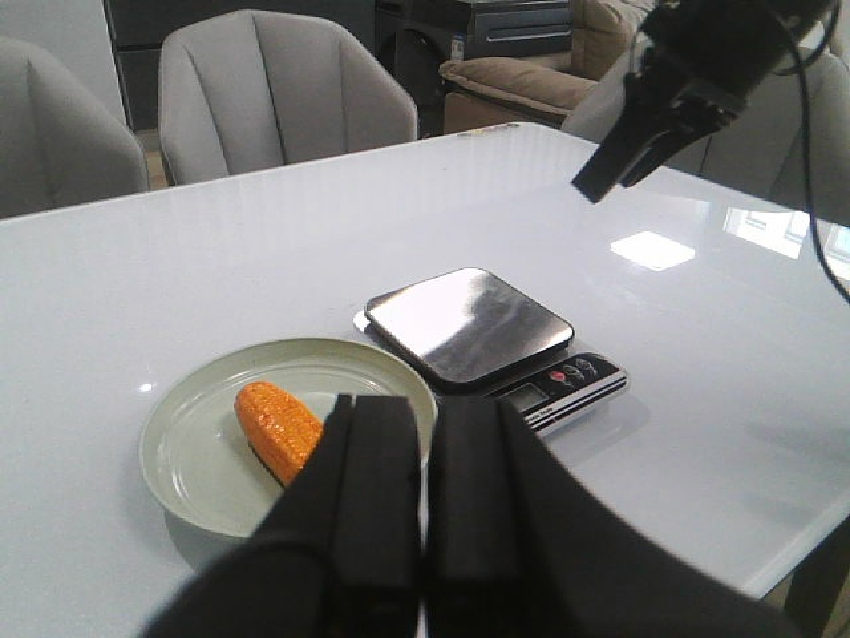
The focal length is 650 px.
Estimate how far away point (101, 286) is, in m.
0.657
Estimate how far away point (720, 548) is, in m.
0.399
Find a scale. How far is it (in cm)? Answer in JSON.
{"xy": [476, 338], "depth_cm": 51.9}
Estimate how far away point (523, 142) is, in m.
1.103
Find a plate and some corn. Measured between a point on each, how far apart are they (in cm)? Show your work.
Plate: at (202, 471), depth ≈ 42.4 cm
Corn: at (282, 431), depth ≈ 40.9 cm
Difference across the image ≈ 6.2 cm
Depth difference = 42.4 - 40.9 = 1.5 cm
Distance = sqrt(difference across the image^2 + depth difference^2) = sqrt(6.2^2 + 1.5^2) = 6.4 cm
